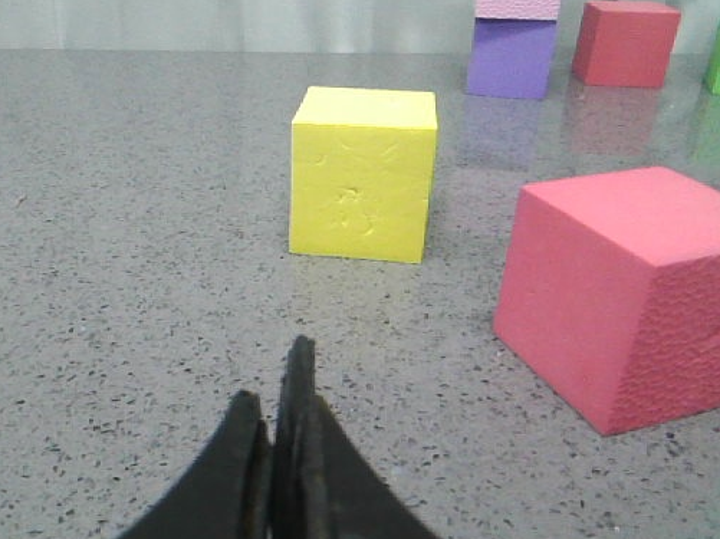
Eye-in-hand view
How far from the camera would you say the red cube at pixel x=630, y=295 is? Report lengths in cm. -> 20 cm
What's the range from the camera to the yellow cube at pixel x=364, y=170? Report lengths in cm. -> 30 cm
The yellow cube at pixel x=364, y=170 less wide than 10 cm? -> yes
